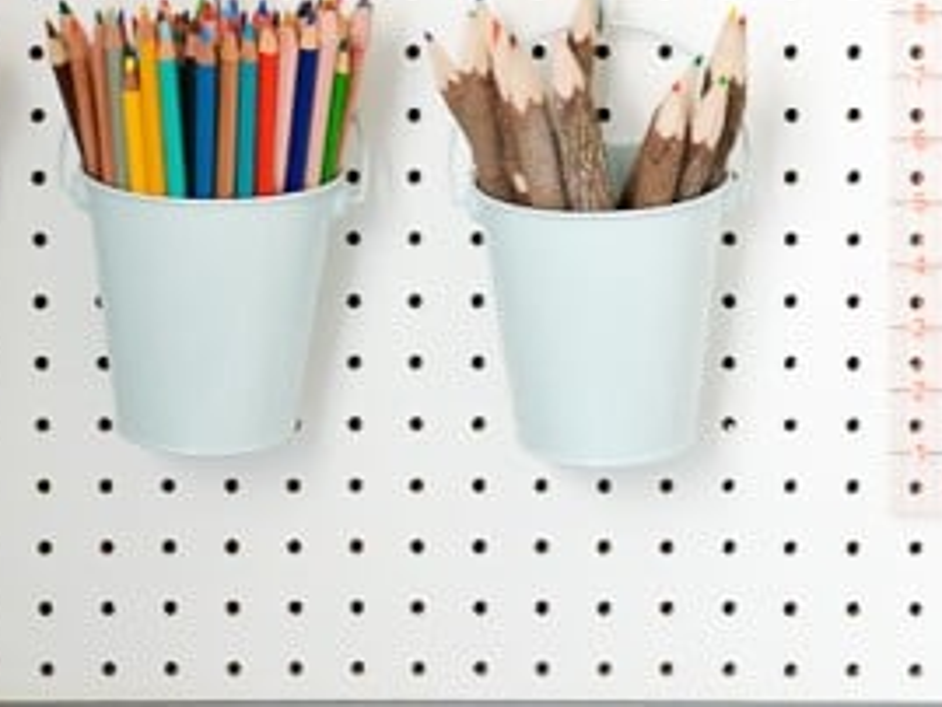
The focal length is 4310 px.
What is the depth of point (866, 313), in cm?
176.7
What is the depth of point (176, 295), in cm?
168.5
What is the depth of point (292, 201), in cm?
168.4
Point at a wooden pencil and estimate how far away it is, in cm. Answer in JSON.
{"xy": [527, 127], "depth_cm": 167.6}
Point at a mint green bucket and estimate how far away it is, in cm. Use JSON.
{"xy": [208, 309], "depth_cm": 168.6}
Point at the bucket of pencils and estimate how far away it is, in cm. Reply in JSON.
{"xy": [600, 232], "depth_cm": 166.4}
